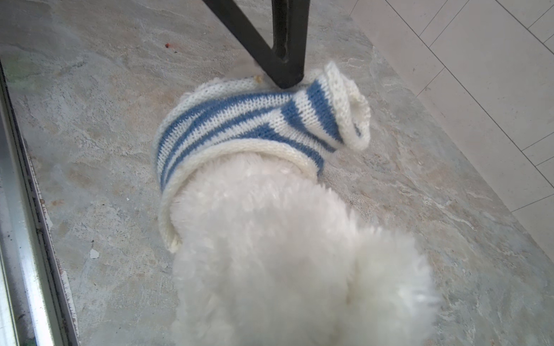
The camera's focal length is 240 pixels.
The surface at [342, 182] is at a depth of 0.36 metres.
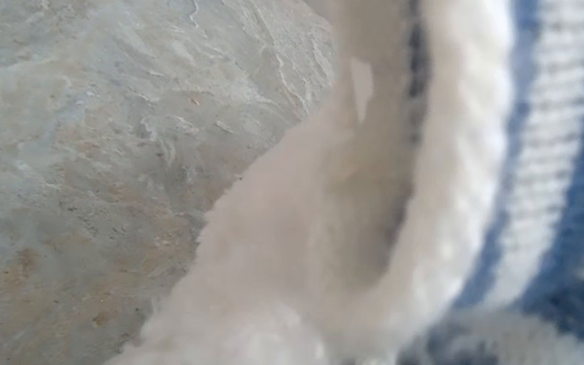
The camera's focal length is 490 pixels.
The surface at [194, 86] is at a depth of 0.53 metres.
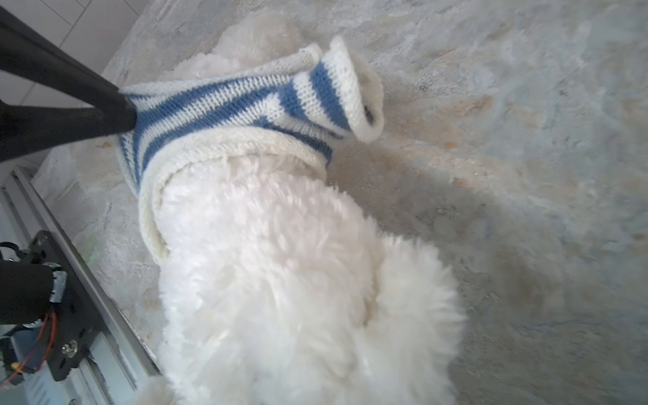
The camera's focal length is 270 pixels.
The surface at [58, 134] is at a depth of 0.12 metres.
